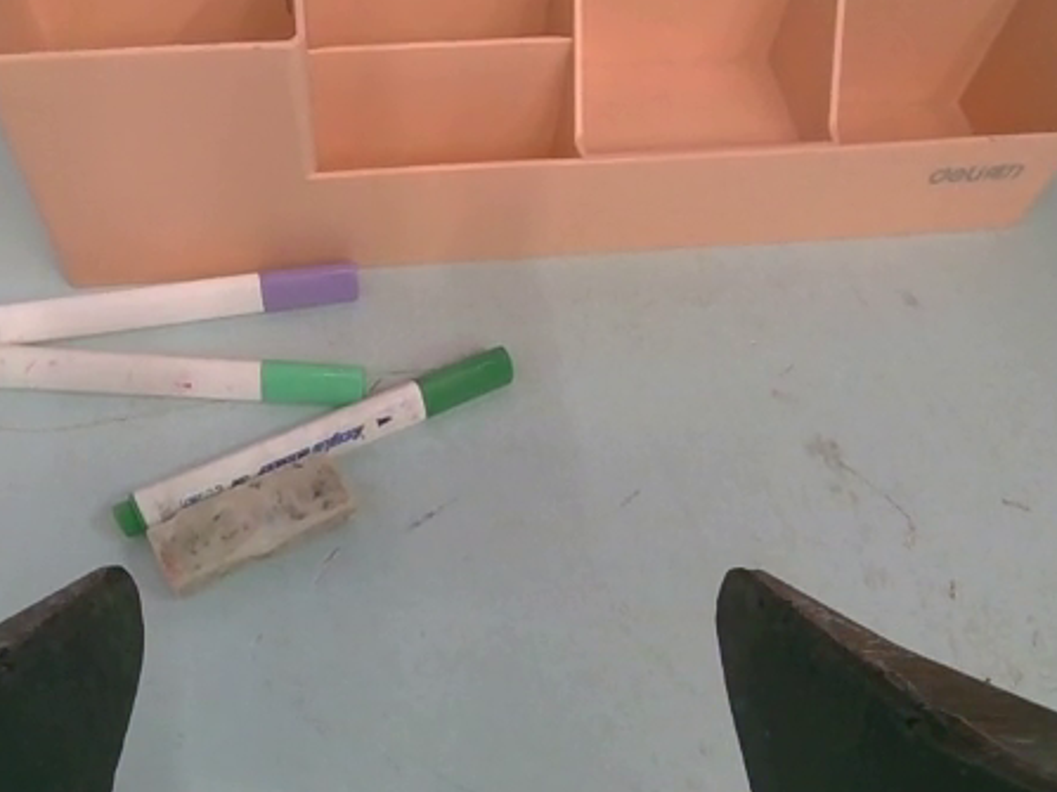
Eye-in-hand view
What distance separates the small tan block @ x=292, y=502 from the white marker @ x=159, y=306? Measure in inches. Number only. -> 3.2
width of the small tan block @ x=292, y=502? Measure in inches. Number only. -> 0.8
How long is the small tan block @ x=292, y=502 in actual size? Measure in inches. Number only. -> 2.1
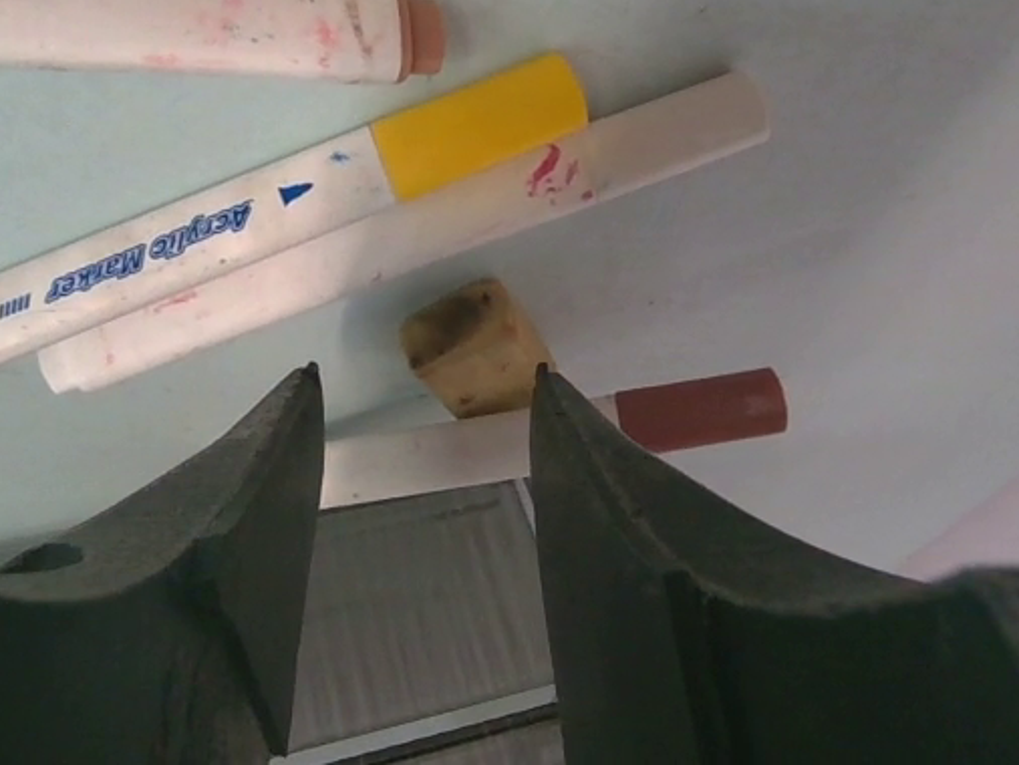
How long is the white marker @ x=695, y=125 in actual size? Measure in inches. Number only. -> 4.9
